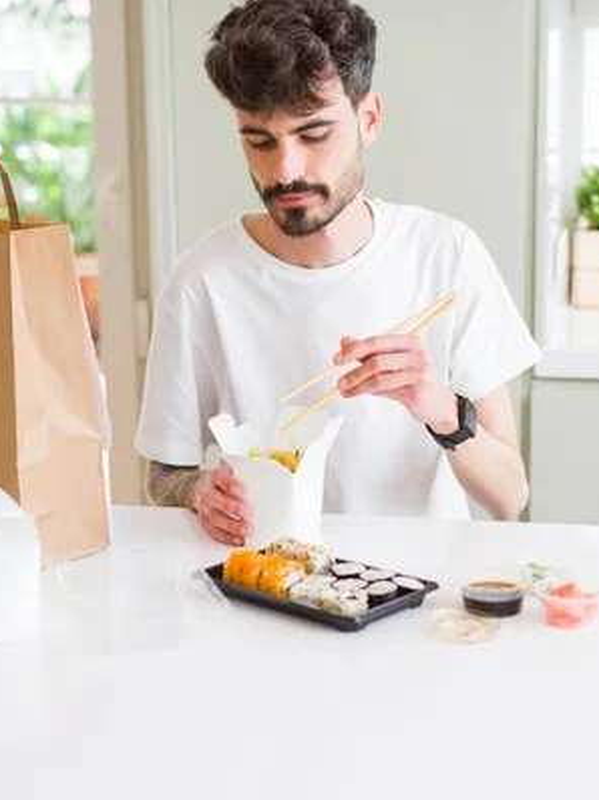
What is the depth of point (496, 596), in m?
1.490
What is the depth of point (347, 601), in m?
1.448
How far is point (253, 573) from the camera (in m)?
1.522
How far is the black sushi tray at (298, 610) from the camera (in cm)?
147.7
